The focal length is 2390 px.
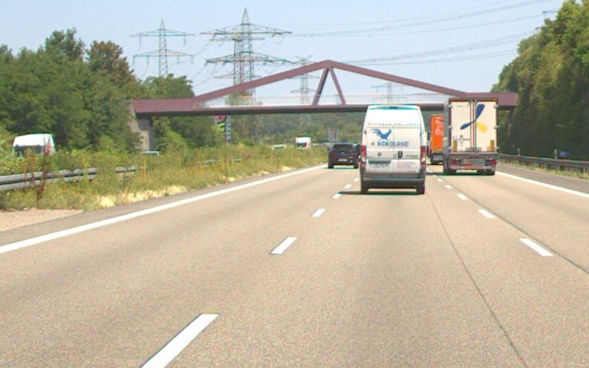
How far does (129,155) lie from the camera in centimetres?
7221

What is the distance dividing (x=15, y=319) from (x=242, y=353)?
369 centimetres

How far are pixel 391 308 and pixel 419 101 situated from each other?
50.3 metres

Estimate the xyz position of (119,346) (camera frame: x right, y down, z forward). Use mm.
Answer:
(-1317, 1216, 18134)

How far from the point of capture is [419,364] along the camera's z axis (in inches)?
654

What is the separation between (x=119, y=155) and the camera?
68.3 meters

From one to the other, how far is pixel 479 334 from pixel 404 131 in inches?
2092

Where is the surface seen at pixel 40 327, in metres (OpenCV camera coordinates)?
(-2.07, 1.16, 19.59)

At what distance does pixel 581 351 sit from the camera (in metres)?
17.7

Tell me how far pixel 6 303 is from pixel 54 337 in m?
3.80

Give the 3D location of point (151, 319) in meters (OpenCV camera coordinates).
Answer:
(-1.23, 1.16, 20.74)

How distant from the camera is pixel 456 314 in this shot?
2120 centimetres

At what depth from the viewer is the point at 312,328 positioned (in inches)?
784

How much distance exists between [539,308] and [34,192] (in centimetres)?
3190

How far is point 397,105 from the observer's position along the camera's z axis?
72.5 metres

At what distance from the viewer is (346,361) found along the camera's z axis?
16.9 meters

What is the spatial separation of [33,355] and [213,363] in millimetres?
1415

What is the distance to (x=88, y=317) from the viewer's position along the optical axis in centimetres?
2074
